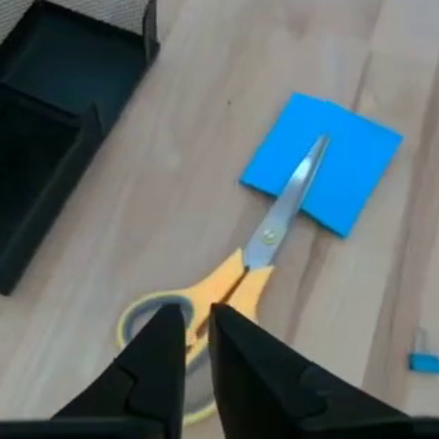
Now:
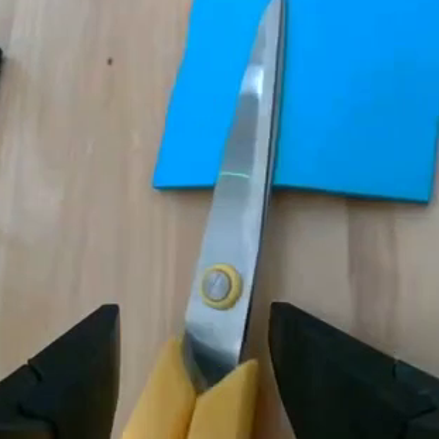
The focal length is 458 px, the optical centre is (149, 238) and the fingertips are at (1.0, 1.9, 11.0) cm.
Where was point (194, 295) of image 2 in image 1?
[256, 235]
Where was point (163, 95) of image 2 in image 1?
[256, 136]
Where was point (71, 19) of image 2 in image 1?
[210, 62]
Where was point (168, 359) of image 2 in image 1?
[239, 255]
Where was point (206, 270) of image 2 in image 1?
[264, 228]
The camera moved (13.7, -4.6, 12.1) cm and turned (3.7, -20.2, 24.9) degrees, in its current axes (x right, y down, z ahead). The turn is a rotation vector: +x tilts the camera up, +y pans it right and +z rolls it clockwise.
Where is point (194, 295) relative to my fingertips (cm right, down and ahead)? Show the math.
Match in image 1: (256, 235)
Lens distortion: small
Corrected for the turn = (256, 235) rotated by (-3.7, 20.2, -24.9) degrees = (437, 175)
Disparity in x = 437 − 194 = 243 px
Pixels from centre = 437 − 149 = 288 px
Depth = (focal length × move right − pixels from centre × move ahead) ÷ disparity = (458 × 13.7 − 288 × 12.1) ÷ 243 = (6274.6 − 3484.8) ÷ 243 = 2789.8 ÷ 243 = 11.5 cm
Right of the camera = (x − centre x) × depth ÷ focal length = (194 − 149) × 11.5 ÷ 458 = 1.1 cm
Down from the camera = (y − centre y) × depth ÷ focal length = (295 − 238) × 11.5 ÷ 458 = 1.4 cm
From the fingertips = (right, down, depth) − fingertips = (1.1, 1.4, 11.5) − (1.0, 1.9, 11.0) = (0.1, -0.5, 0.5) cm
Between the fingers? maybe
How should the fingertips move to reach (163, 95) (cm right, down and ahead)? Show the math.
Match in image 1: (256, 136)
Lens distortion: small
Corrected for the turn = (256, 136) rotated by (-3.7, 20.2, -24.9) degrees = (383, 77)
Disparity in x = 383 − 163 = 220 px
Pixels from centre = 383 − 149 = 234 px
Depth = (focal length × move right − pixels from centre × move ahead) ÷ disparity = (458 × 13.7 − 234 × 12.1) ÷ 220 = (6274.6 − 2831.4) ÷ 220 = 3443.2 ÷ 220 = 15.7 cm
Right of the camera = (x − centre x) × depth ÷ focal length = (163 − 149) × 15.7 ÷ 458 = 0.5 cm
Down from the camera = (y − centre y) × depth ÷ focal length = (95 − 238) × 15.7 ÷ 458 = -4.9 cm
From the fingertips = (right, down, depth) − fingertips = (0.5, -4.9, 15.7) − (1.0, 1.9, 11.0) = (-0.5, -6.8, 4.7) cm
Between the fingers? no
